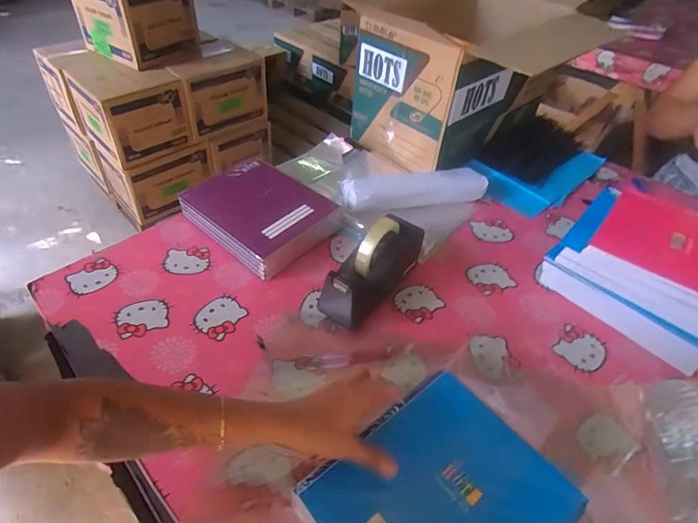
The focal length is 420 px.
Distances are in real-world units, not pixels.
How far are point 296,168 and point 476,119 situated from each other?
1.423ft

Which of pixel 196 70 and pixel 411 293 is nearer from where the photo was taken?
pixel 411 293

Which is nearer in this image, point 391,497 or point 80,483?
point 391,497

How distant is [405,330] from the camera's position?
0.707 meters

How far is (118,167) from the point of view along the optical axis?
1796mm

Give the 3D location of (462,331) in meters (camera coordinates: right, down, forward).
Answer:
(0.183, 0.114, 0.717)

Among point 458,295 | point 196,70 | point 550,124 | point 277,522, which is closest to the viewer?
point 277,522

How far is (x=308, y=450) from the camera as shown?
17.54 inches

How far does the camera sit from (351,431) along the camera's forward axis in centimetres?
44.7

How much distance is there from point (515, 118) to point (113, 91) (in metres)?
1.668

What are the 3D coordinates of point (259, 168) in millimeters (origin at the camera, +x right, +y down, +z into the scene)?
(-200, -206, 923)

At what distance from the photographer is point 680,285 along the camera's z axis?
64.2cm

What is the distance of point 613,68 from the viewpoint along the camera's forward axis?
6.490 ft

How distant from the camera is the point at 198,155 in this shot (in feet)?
6.706

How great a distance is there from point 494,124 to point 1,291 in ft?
7.135

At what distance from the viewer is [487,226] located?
92.3cm

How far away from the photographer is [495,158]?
108.9cm

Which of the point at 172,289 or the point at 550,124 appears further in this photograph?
the point at 550,124

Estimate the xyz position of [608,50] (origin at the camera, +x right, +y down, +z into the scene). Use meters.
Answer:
(1.126, -0.928, 1.956)

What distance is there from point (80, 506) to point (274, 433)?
1247 millimetres

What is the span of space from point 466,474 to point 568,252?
42.8 cm

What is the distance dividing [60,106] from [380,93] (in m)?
1.941

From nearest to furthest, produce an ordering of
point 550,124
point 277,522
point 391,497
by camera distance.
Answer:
point 391,497 → point 277,522 → point 550,124
